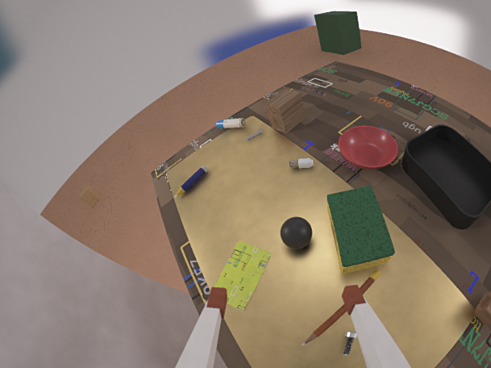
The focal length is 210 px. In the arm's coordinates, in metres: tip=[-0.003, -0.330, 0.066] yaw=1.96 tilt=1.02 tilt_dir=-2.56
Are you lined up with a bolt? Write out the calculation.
Bolt: at (349, 342)
Where the gripper would land if lowered straight down: (304, 308)
Offset right in the picture ≈ 0.047 m
Offset up in the picture ≈ -0.045 m
Picture right, in the arm's axes = (cos(yaw), sin(yaw)) = (cos(1.96), sin(1.96)) = (-0.379, 0.925)
Picture up, in the arm's axes = (-sin(yaw), cos(yaw)) = (-0.925, -0.379)
Move = offset right × picture right + offset up × picture up = 0.047 × (-0.379, 0.925) + (-0.045) × (-0.925, -0.379) = (0.024, 0.061) m
New position = tip + move = (-0.003, -0.330) + (0.024, 0.061) = (0.021, -0.269) m
Distance to move = √(0.024² + 0.061²) = 0.066 m
Lined up (within 0.02 m)? 0.066 ≥ 0.02, so no
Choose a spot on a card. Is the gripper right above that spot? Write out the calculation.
Card: at (243, 273)
Where the gripper would land if lowered straight down: (304, 308)
Offset right in the picture ≈ -0.078 m
Offset up in the picture ≈ 0.048 m
Picture right, in the arm's axes = (cos(yaw), sin(yaw)) = (cos(1.96), sin(1.96)) = (-0.379, 0.925)
Picture up, in the arm's axes = (-sin(yaw), cos(yaw)) = (-0.925, -0.379)
Move = offset right × picture right + offset up × picture up = -0.078 × (-0.379, 0.925) + 0.048 × (-0.925, -0.379) = (-0.015, -0.090) m
New position = tip + move = (-0.003, -0.330) + (-0.015, -0.090) = (-0.018, -0.420) m
Distance to move = √((-0.015)² + (-0.090)²) = 0.091 m
Lined up (within 0.02 m)? 0.091 ≥ 0.02, so no
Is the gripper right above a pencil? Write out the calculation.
Pencil: at (342, 309)
Where the gripper would land if lowered straight down: (304, 308)
Offset right in the picture ≈ 0.043 m
Offset up in the picture ≈ -0.007 m
Picture right, in the arm's axes = (cos(yaw), sin(yaw)) = (cos(1.96), sin(1.96)) = (-0.379, 0.925)
Picture up, in the arm's axes = (-sin(yaw), cos(yaw)) = (-0.925, -0.379)
Move = offset right × picture right + offset up × picture up = 0.043 × (-0.379, 0.925) + (-0.007) × (-0.925, -0.379) = (-0.010, 0.042) m
New position = tip + move = (-0.003, -0.330) + (-0.010, 0.042) = (-0.013, -0.288) m
Distance to move = √((-0.010)² + 0.042²) = 0.043 m
Lined up (within 0.02 m)? 0.043 ≥ 0.02, so no
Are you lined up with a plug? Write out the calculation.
Plug: at (301, 163)
Where the gripper would land if lowered straight down: (304, 308)
Offset right in the picture ≈ 0.014 m
Offset up in the picture ≈ 0.213 m
Picture right, in the arm's axes = (cos(yaw), sin(yaw)) = (cos(1.96), sin(1.96)) = (-0.379, 0.925)
Picture up, in the arm's axes = (-sin(yaw), cos(yaw)) = (-0.925, -0.379)
Move = offset right × picture right + offset up × picture up = 0.014 × (-0.379, 0.925) + 0.213 × (-0.925, -0.379) = (-0.202, -0.068) m
New position = tip + move = (-0.003, -0.330) + (-0.202, -0.068) = (-0.205, -0.398) m
Distance to move = √((-0.202)² + (-0.068)²) = 0.213 m
Lined up (within 0.02 m)? 0.213 ≥ 0.02, so no
